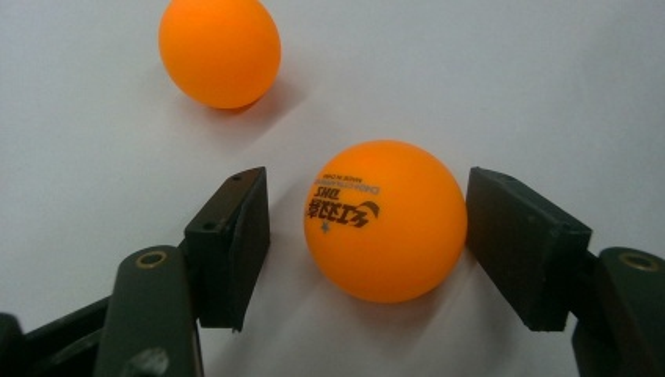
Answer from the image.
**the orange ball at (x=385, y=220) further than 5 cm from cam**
yes

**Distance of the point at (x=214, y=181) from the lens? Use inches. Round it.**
5 in

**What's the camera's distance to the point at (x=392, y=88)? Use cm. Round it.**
14 cm

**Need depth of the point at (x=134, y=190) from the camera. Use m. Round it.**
0.11 m

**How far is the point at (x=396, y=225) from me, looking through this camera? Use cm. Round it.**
6 cm

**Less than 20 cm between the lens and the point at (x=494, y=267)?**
yes

